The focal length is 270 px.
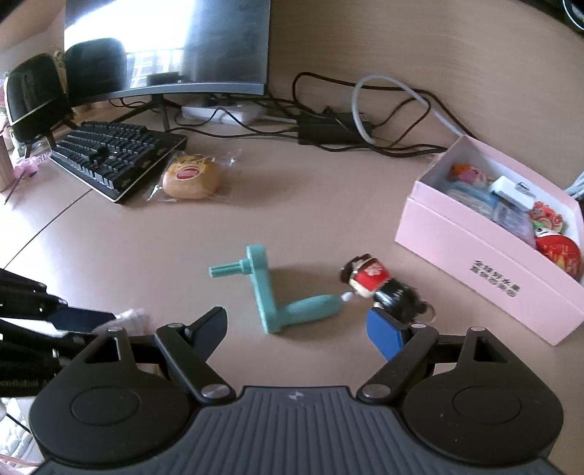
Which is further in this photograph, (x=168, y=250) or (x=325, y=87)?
(x=325, y=87)

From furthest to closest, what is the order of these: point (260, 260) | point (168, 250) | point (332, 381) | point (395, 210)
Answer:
point (395, 210) → point (168, 250) → point (260, 260) → point (332, 381)

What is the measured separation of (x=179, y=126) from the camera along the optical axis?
455 mm

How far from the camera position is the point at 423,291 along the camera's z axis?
203 millimetres

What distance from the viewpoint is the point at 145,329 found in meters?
0.177

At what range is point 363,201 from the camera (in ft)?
0.929

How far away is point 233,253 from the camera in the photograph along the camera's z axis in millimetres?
231

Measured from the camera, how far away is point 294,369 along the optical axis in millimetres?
162

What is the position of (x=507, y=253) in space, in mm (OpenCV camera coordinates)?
(159, 3, 160)

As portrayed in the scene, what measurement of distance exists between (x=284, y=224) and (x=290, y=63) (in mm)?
313

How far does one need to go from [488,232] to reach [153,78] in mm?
519

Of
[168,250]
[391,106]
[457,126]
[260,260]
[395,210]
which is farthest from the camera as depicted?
[391,106]

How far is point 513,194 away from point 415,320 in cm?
17.1

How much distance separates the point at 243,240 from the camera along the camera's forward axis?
9.49 inches

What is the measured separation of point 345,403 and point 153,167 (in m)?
0.352

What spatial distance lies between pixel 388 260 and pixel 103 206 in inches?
13.45

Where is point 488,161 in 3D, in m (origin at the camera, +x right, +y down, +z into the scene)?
(0.251, -0.116, 0.278)

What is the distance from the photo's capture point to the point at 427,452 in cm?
3.7

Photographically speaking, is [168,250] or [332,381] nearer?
[332,381]

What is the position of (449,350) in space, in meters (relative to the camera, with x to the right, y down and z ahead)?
(0.052, 0.034, 0.077)

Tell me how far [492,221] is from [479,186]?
0.123 meters

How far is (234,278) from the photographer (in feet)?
0.696

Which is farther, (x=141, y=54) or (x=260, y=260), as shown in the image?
(x=141, y=54)
